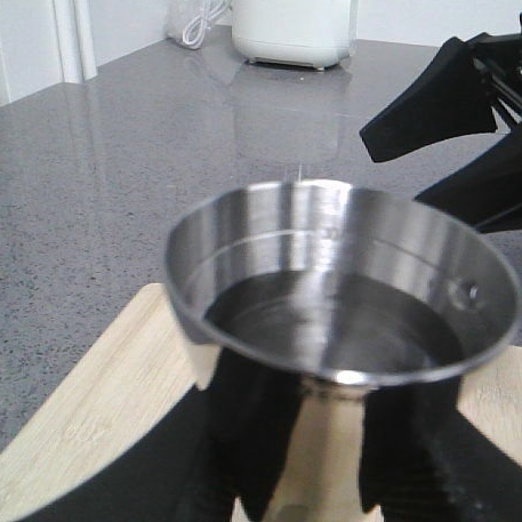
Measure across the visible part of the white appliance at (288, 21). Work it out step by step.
Real size ≈ 20.7 cm
Edge pixels: (233, 21), (355, 21)
Size in pixels = 355 - 233 = 122 px
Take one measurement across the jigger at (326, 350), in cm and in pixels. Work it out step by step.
Real size ≈ 4.0 cm
Edge pixels: (191, 359), (509, 340)
Size in pixels = √((509 - 191)² + (359 - 340)²) = 319 px
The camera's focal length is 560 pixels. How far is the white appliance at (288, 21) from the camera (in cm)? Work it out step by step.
Distance = focal length × real size / size in pixels = 560 × 20.7 / 122 = 95.0 cm
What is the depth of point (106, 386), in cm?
27.1
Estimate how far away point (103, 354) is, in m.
0.29
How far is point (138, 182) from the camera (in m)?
0.53
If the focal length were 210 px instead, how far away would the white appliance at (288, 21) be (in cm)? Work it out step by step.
Distance = focal length × real size / size in pixels = 210 × 20.7 / 122 = 35.6 cm
